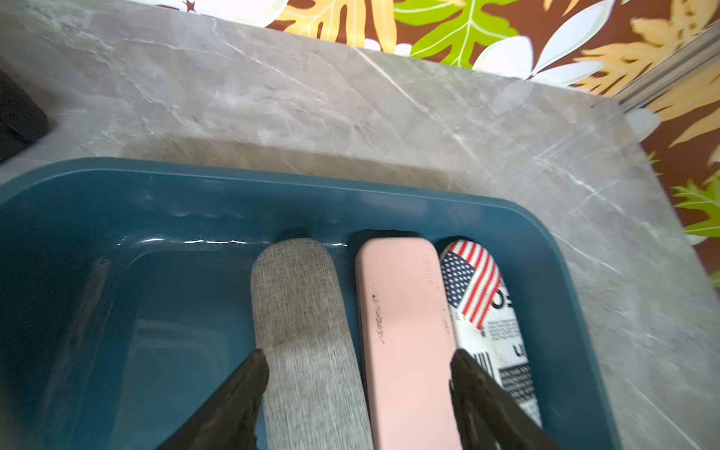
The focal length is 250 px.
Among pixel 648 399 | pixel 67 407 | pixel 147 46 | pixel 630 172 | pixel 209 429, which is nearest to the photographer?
pixel 209 429

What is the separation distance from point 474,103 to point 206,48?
12.85 inches

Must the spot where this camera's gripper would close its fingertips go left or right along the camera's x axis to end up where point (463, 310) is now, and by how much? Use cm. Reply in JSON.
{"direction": "right", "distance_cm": 8.3}

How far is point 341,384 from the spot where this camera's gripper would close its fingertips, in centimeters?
7.4

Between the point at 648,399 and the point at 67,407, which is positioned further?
the point at 648,399

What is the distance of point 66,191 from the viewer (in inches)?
5.15

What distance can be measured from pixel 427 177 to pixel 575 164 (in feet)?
0.816

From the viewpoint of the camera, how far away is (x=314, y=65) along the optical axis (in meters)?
0.290

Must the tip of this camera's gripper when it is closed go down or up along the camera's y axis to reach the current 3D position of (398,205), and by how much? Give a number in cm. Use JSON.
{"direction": "up", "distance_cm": 6.2}

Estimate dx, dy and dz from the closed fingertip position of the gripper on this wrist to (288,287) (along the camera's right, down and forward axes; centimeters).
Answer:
(-4.6, -1.0, 7.2)

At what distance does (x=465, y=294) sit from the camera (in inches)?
8.02

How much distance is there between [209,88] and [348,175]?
0.156m

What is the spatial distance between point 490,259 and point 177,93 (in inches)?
12.60

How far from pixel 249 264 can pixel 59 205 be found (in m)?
0.104

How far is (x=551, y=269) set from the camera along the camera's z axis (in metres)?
0.198

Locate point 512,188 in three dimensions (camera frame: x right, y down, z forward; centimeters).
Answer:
(19.1, -3.8, 31.1)

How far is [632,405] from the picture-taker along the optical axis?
0.837 ft

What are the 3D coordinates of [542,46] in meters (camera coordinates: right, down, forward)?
(0.278, -0.248, 0.378)

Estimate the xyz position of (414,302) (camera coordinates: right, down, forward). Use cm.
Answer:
(4.3, 5.7, 19.2)

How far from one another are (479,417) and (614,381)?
309 mm

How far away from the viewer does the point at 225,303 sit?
183mm

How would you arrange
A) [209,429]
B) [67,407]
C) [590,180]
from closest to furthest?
1. [209,429]
2. [67,407]
3. [590,180]

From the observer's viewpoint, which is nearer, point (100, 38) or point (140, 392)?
point (140, 392)

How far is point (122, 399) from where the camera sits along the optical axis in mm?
153

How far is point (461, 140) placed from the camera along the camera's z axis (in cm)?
31.4

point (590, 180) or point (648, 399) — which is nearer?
point (648, 399)

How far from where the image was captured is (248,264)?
0.194 metres
